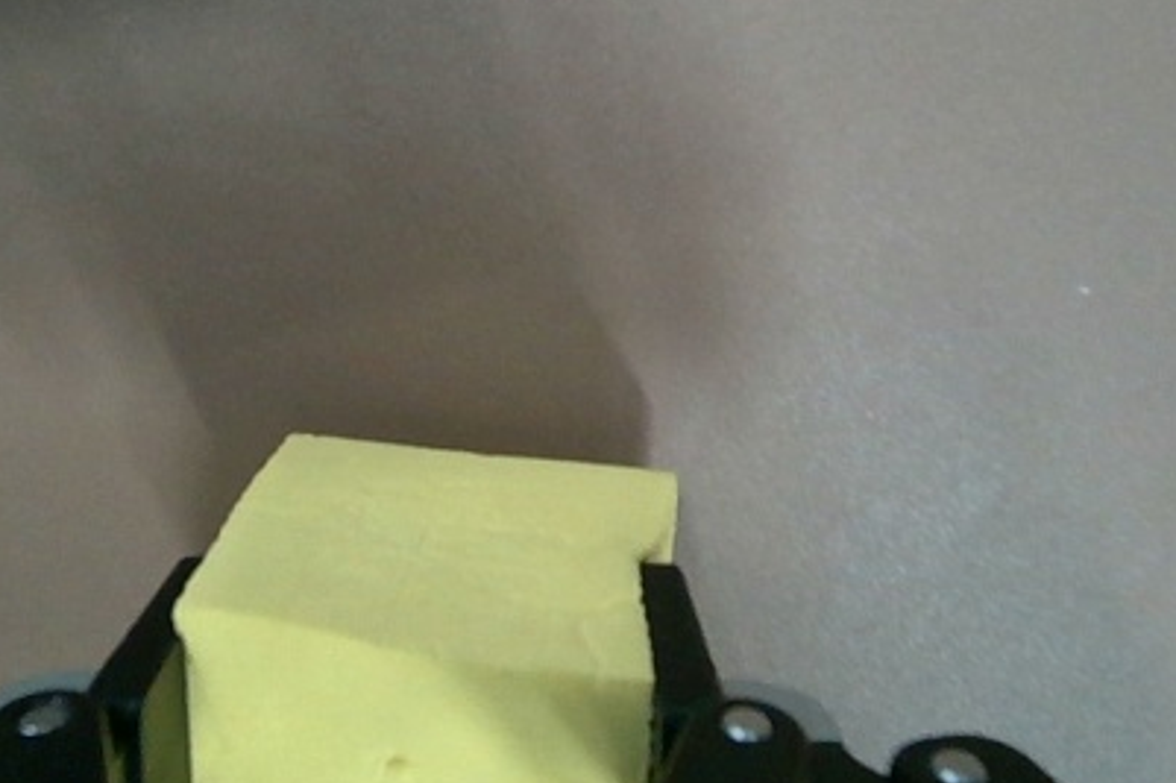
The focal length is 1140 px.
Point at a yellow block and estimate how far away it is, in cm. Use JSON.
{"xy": [414, 626], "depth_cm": 13.0}
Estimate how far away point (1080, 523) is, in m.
0.186
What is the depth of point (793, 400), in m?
0.188
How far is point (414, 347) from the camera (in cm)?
19.4
